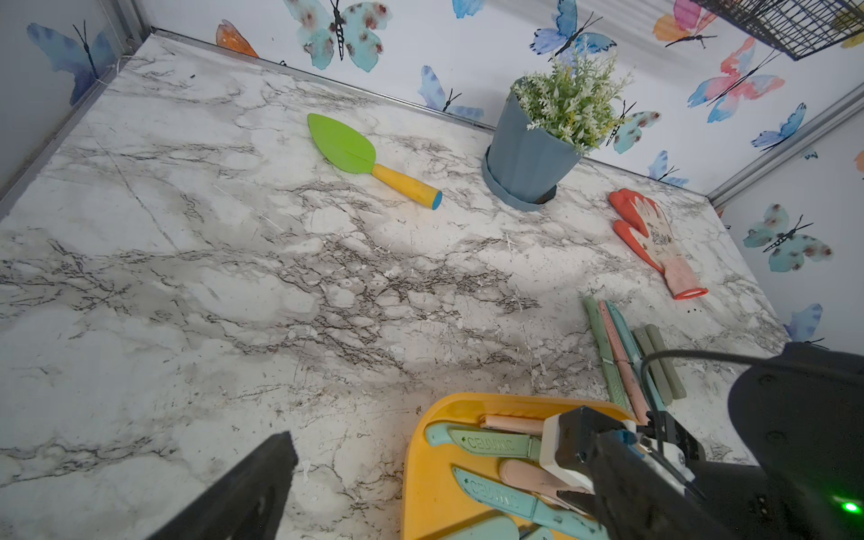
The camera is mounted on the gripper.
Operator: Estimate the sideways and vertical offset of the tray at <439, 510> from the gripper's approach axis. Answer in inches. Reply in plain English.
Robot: In the gripper's own frame, pointing the fingers straight at the tray at <439, 510> calls for a shift of 0.1 in to the right and 7.6 in down.
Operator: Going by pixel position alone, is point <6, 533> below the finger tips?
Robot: Yes.
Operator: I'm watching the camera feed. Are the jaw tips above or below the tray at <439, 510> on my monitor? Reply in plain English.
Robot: The jaw tips appear above the tray at <439, 510> in the photo.
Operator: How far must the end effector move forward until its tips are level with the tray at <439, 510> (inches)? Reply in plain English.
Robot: The axial distance from the jaws to the tray at <439, 510> is 3.2 in.
